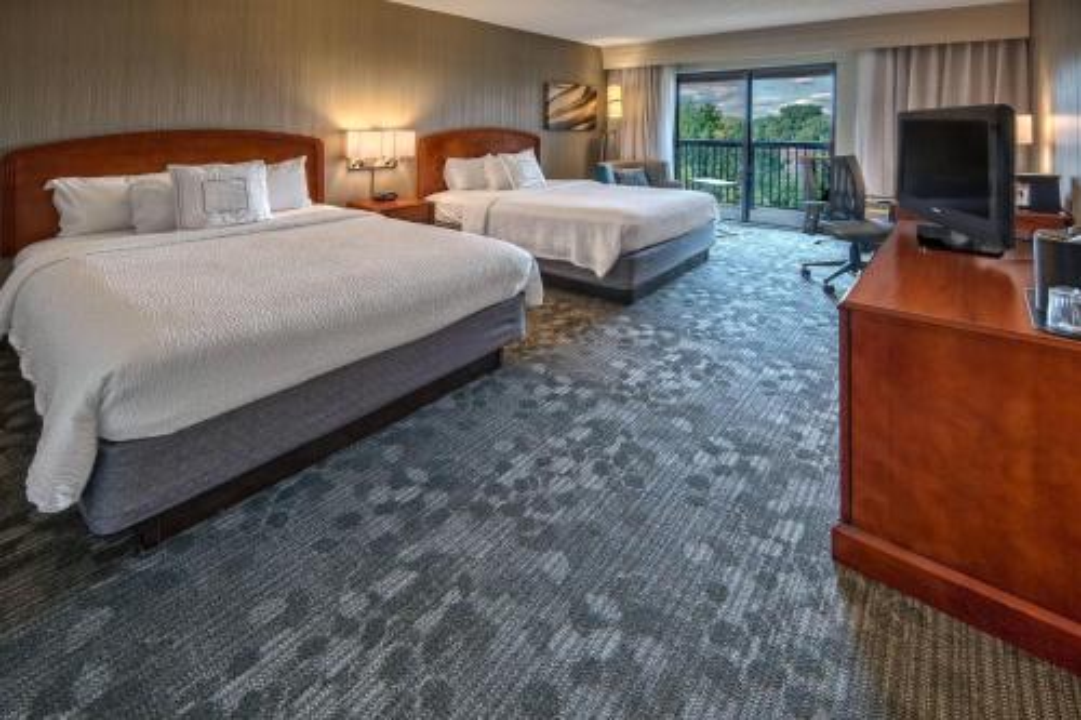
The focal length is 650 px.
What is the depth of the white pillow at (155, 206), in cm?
366.8
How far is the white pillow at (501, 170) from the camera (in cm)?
613.3
